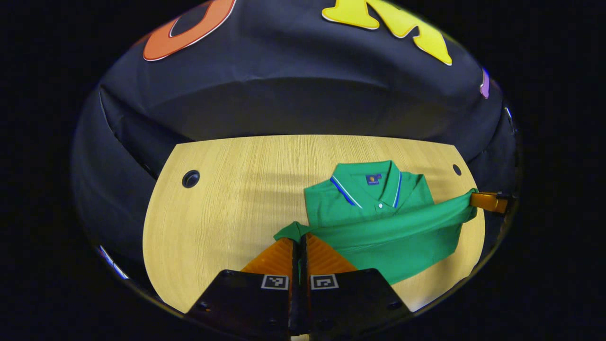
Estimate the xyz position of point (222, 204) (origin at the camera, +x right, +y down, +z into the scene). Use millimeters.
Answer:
(-150, 64, 252)

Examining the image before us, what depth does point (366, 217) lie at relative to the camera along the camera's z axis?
0.784 feet

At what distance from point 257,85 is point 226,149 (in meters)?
0.19

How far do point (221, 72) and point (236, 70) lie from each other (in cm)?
2.9

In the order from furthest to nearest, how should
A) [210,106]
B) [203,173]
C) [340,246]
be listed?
[203,173] > [210,106] > [340,246]

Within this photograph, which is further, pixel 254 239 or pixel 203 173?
pixel 203 173

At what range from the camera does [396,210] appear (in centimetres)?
24.0

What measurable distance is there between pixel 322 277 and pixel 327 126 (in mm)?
322

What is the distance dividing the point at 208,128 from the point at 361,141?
14.87 inches

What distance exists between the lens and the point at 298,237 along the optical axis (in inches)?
5.70

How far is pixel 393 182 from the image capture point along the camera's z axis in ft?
0.89

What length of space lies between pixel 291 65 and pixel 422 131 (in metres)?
0.40

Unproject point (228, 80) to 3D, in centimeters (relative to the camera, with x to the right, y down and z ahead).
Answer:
(-12.8, -18.6, 19.4)

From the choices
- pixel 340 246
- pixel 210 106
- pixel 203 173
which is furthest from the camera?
pixel 203 173

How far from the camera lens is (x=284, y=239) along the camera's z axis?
0.14 metres

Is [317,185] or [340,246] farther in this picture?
[317,185]

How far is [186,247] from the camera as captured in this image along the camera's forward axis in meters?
0.19

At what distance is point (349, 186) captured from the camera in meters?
0.27

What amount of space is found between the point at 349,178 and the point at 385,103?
0.20 metres

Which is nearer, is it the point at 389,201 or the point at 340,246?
the point at 340,246

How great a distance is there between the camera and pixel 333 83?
0.706 ft

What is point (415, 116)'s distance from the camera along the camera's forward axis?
0.889 ft

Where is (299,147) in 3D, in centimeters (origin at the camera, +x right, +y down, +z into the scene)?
(-0.6, -6.9, 33.3)
